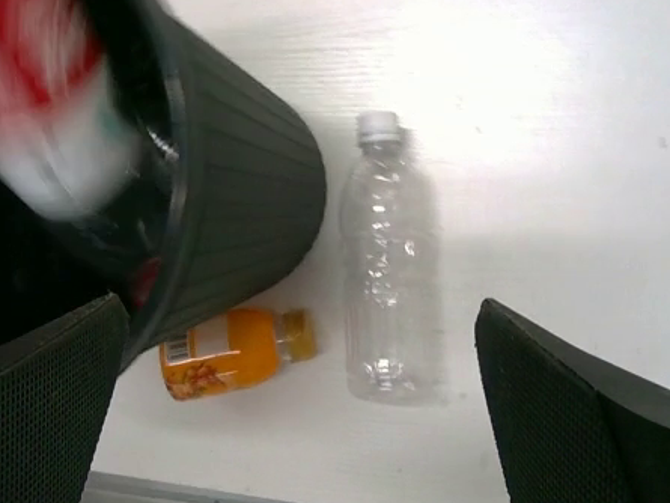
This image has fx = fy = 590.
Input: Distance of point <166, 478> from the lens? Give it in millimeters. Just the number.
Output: 548
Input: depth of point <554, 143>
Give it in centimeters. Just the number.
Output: 43.5
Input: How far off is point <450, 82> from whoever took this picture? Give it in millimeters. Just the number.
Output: 454
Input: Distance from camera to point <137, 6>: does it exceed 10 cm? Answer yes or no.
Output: Yes.
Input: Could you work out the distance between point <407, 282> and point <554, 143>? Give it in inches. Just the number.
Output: 6.0
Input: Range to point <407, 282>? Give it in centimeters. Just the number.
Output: 47.2
